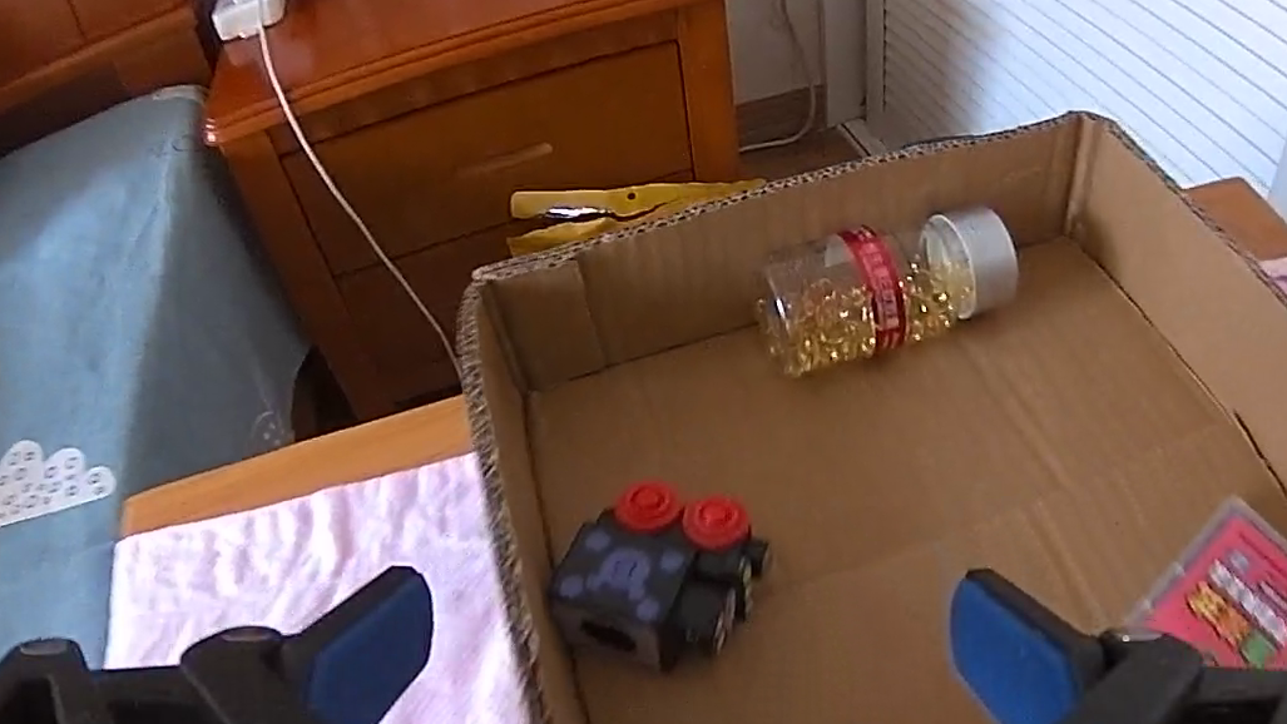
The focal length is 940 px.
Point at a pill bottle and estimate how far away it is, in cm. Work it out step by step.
Location: (845, 296)
Opposite edges: (868, 228), (906, 344)
Span in the image = sqrt((906 - 868)^2 + (344 - 228)^2) = 122 px
Actual span ≈ 4.4 cm
Depth = focal length * actual span / span in the image = 940 * 4.4 / 122 = 33.9 cm
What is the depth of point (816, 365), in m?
0.334
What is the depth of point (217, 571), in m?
0.329
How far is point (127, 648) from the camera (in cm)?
30.6
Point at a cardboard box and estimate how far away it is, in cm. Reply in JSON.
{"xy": [1075, 431], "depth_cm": 31.3}
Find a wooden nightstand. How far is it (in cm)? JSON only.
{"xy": [490, 70], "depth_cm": 77.8}
